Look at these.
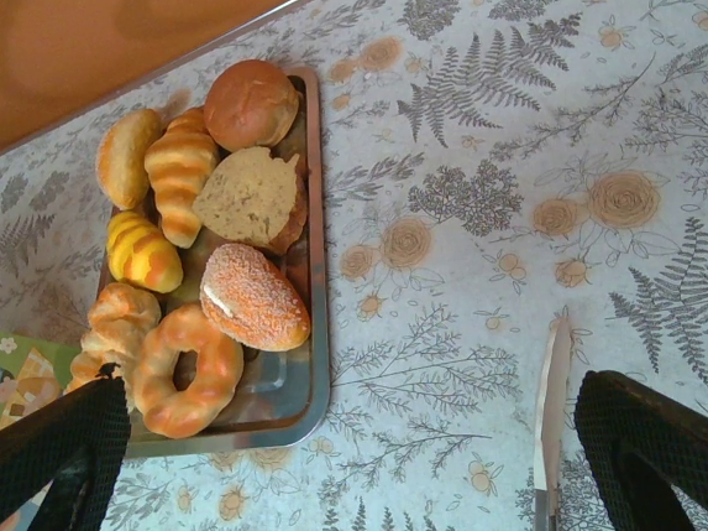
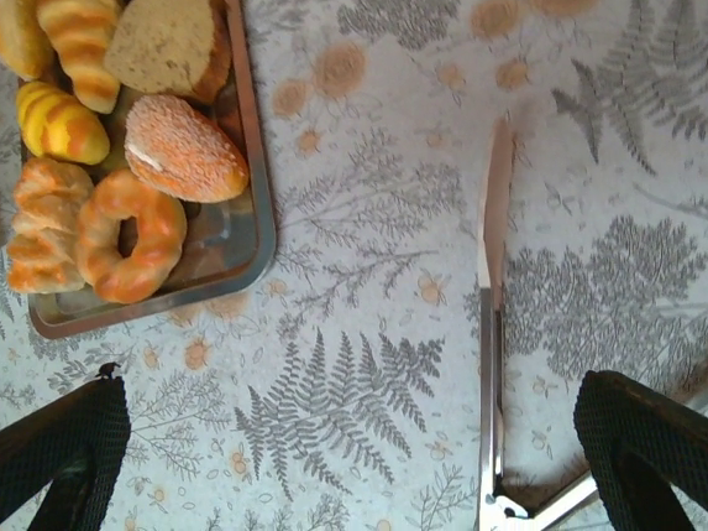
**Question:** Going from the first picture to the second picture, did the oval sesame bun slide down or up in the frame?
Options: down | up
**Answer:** up

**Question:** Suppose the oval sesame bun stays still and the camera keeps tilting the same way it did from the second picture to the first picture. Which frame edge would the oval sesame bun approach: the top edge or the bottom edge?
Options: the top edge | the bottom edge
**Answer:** the bottom edge

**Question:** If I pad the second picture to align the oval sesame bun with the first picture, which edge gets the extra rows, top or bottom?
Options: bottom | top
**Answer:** top

